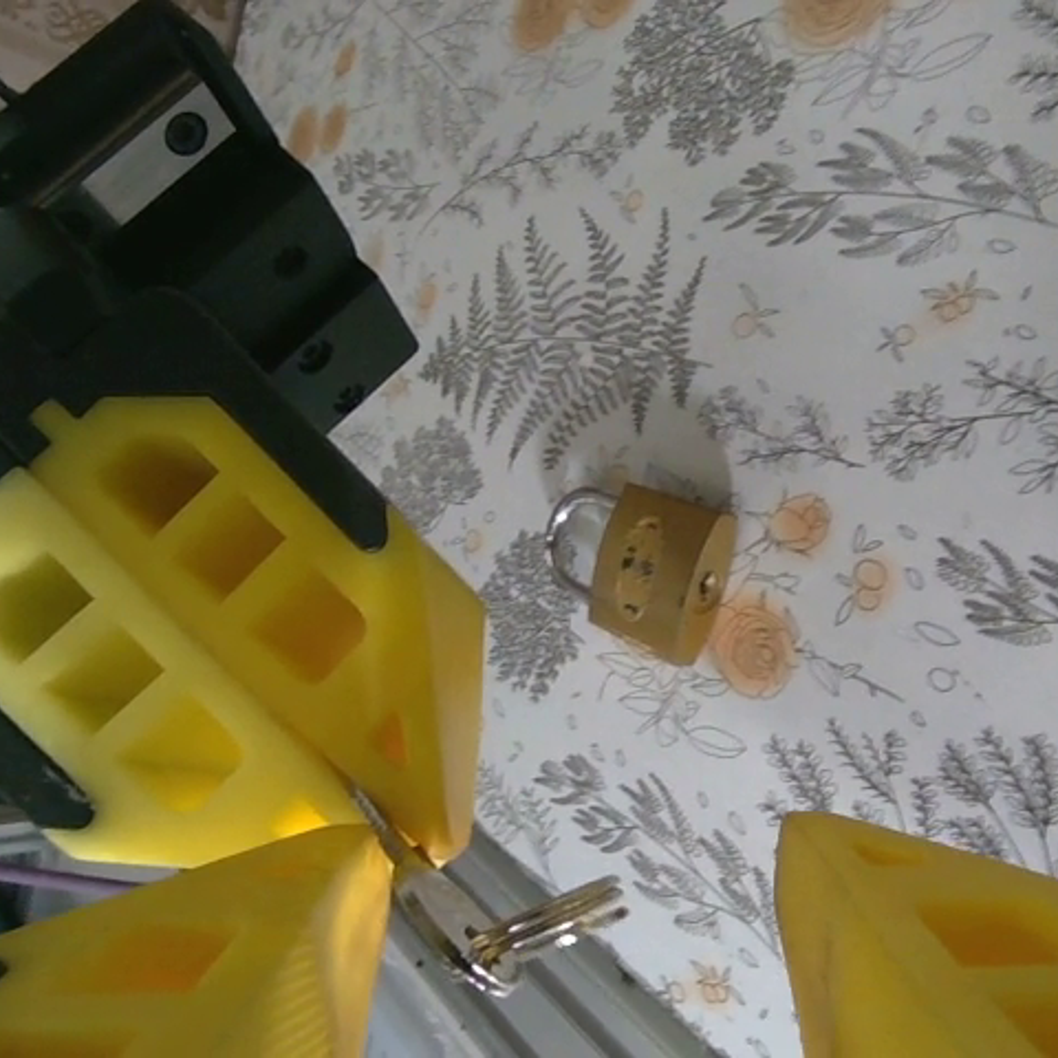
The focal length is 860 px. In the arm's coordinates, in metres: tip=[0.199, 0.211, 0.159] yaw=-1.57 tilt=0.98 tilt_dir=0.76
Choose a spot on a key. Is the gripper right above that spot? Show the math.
Key: at (413, 880)
Spot straight below the gripper: (1040, 771)
Offset right in the picture ≈ -0.014 m
Offset up in the picture ≈ -0.003 m
Picture right, in the arm's axes = (cos(yaw), sin(yaw)) = (cos(-1.57), sin(-1.57)) = (0.001, -1.000)
Picture up, in the arm's axes = (-sin(yaw), cos(yaw)) = (1.000, 0.001)
Move = offset right × picture right + offset up × picture up = -0.014 × (0.001, -1.000) + (-0.003) × (1.000, 0.001) = (-0.003, 0.014) m
Target = tip + move = (0.199, 0.211) + (-0.003, 0.014) = (0.196, 0.225) m
Distance to move = √((-0.003)² + 0.014²) = 0.014 m
Lined up (within 0.02 m)? 0.014 < 0.02, so yes
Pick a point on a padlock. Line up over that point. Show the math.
Padlock: at (655, 574)
Spot straight below the gripper: (1040, 771)
Offset right in the picture ≈ -0.095 m
Offset up in the picture ≈ 0.055 m
Picture right, in the arm's axes = (cos(yaw), sin(yaw)) = (cos(-1.57), sin(-1.57)) = (0.001, -1.000)
Picture up, in the arm's axes = (-sin(yaw), cos(yaw)) = (1.000, 0.001)
Move = offset right × picture right + offset up × picture up = -0.095 × (0.001, -1.000) + 0.055 × (1.000, 0.001) = (0.055, 0.095) m
Target = tip + move = (0.199, 0.211) + (0.055, 0.095) = (0.254, 0.306) m
Distance to move = √(0.055² + 0.095²) = 0.110 m
Already lined up (within 0.02 m)? 0.110 ≥ 0.02, so no
